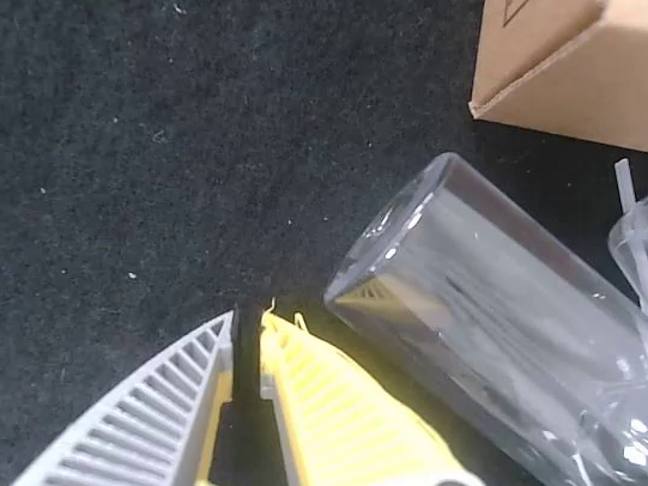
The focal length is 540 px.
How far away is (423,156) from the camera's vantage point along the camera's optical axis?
0.467ft

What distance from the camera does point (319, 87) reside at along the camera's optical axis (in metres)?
0.140

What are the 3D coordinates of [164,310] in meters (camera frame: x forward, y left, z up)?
(0.132, 0.039, -0.017)

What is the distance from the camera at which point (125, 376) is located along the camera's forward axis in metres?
0.129

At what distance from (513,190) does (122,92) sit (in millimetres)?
103

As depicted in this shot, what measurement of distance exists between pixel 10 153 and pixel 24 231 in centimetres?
1.9

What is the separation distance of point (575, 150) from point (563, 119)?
0.016 m

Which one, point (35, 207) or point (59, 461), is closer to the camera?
point (59, 461)

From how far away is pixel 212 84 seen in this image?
136mm

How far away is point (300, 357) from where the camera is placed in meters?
0.111

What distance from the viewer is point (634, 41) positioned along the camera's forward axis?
9.3cm

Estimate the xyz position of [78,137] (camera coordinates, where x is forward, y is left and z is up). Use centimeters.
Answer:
(13.1, 6.0, 2.6)

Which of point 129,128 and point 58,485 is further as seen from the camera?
point 129,128

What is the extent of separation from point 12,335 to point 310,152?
86 mm

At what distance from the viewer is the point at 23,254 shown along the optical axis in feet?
0.421

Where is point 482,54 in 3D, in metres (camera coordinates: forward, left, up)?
(0.141, -0.040, 0.048)

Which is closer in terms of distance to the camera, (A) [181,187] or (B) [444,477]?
(B) [444,477]

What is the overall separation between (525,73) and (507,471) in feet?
0.305

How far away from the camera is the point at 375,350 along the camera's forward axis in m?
0.132

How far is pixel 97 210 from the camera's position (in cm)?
13.1
